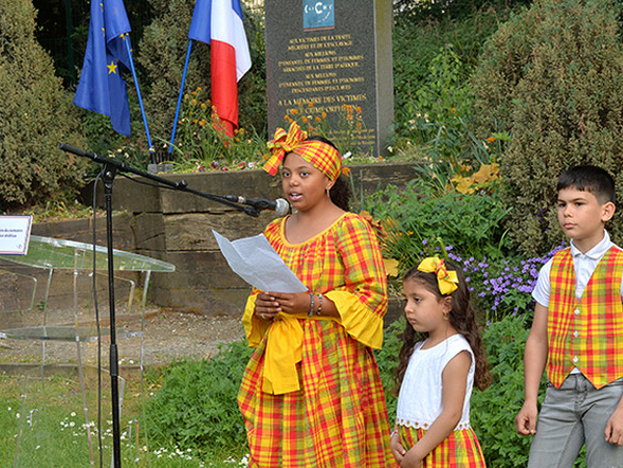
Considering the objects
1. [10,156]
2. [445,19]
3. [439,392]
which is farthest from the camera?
[445,19]

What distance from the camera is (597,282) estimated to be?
8.64ft

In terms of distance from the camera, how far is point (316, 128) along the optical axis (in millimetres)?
7816

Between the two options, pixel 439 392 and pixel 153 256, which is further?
pixel 153 256

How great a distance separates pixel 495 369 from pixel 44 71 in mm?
6399

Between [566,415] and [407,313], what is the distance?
24.3 inches

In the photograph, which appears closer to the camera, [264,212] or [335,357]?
[335,357]

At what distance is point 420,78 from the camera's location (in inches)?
391

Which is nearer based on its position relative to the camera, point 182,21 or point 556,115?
point 556,115

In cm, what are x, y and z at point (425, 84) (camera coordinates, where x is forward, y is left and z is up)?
(957, -136, 178)

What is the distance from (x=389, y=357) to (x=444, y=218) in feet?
4.05

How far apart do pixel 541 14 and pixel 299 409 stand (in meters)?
4.13

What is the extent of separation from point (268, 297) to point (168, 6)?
6796 millimetres

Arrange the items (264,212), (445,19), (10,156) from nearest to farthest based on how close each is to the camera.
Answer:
1. (264,212)
2. (10,156)
3. (445,19)

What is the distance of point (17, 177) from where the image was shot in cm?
824

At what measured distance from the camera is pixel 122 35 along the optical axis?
28.4 feet

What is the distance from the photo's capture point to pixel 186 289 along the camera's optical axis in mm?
7189

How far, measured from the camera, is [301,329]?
114 inches

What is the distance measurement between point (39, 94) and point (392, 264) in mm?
4844

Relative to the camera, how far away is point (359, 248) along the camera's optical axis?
9.51ft

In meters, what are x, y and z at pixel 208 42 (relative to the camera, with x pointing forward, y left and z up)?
(8.32, 1.07, 1.99)

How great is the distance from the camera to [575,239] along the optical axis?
8.87ft

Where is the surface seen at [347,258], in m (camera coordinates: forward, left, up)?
(2.90, -0.13, -0.09)
